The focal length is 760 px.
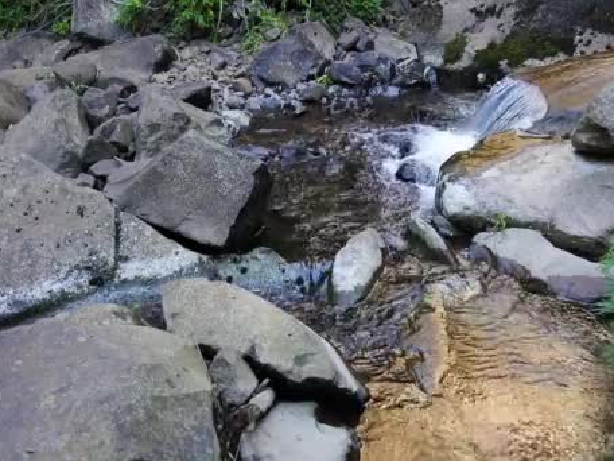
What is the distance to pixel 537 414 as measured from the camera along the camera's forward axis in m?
3.52

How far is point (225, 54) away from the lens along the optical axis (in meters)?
8.62

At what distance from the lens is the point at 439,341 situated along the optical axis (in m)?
4.08

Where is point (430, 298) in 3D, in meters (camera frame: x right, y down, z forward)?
(0.73, 0.40, 4.46)

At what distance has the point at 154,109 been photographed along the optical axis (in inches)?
239

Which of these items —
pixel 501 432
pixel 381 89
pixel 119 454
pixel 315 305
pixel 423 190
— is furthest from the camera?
pixel 381 89

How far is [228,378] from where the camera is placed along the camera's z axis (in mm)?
3368

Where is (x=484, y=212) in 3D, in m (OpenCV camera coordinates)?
(1.17, -0.12, 4.98)

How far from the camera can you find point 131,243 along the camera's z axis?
482 cm

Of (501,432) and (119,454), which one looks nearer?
(119,454)

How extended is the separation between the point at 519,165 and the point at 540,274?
1082 millimetres

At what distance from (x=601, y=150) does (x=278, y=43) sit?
4390 mm

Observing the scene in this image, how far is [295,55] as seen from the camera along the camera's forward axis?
8236 millimetres

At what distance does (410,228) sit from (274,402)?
1984 mm

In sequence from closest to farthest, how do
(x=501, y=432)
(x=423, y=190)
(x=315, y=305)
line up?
(x=501, y=432)
(x=315, y=305)
(x=423, y=190)

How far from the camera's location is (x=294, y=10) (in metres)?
9.09

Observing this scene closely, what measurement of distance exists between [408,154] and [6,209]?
10.7ft

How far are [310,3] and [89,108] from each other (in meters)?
3.19

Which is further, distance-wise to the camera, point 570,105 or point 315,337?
point 570,105

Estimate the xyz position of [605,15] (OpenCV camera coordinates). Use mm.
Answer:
(3127, -2254, 7818)

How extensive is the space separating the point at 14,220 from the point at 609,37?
614 cm

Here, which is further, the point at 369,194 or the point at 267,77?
the point at 267,77

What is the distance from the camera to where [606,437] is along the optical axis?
3351 mm
